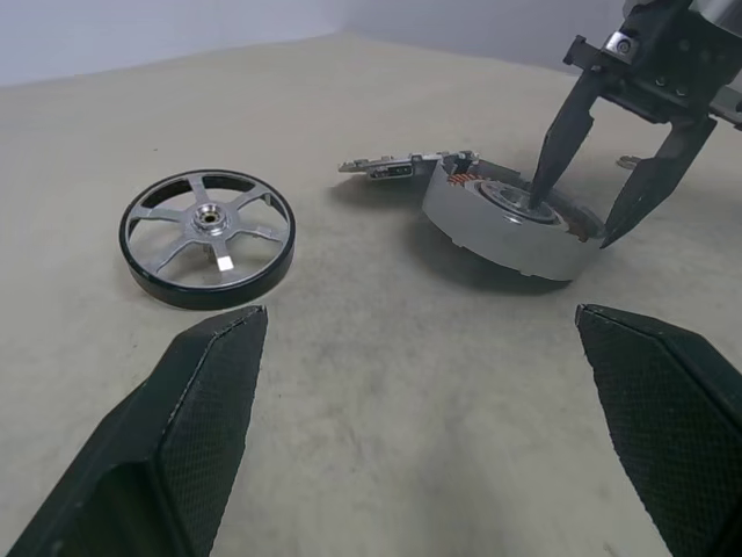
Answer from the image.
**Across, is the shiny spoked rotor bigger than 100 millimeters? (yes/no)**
No

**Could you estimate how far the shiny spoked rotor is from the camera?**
224 millimeters

